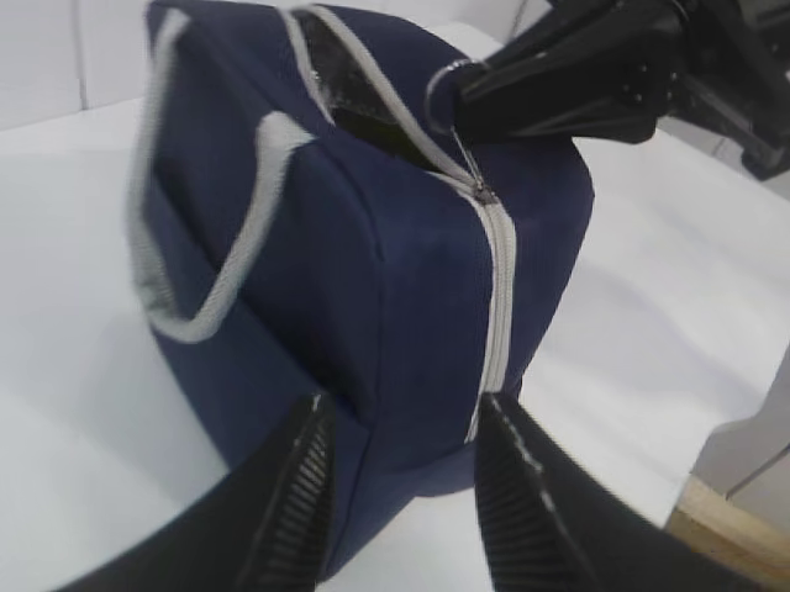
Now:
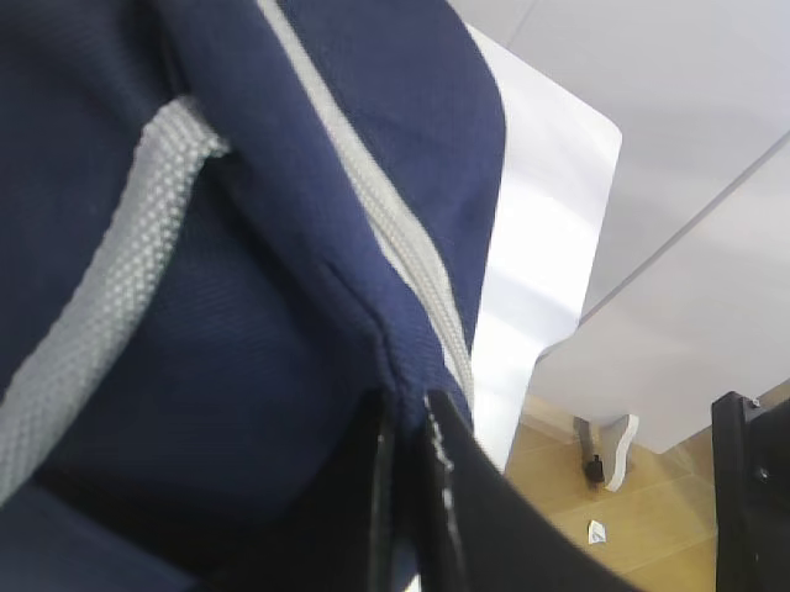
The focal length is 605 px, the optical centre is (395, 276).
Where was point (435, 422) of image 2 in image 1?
on the gripper
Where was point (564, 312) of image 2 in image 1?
[744, 398]
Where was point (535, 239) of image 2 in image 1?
[720, 330]
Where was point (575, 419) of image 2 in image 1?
out of view
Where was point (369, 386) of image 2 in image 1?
moved
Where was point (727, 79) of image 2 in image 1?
out of view
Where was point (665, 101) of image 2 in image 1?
out of view
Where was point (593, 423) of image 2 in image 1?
out of view
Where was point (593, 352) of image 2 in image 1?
out of view
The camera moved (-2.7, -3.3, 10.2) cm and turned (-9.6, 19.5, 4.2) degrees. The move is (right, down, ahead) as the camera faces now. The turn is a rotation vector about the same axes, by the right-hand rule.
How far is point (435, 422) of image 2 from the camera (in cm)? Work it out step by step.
Same point in image 1: it moves with the camera, so can't triangulate
Estimated depth ≈ 10.1 cm
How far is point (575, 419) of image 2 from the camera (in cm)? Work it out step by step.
Same point in image 1: out of view, so can't triangulate
Estimated depth ≈ 151.6 cm
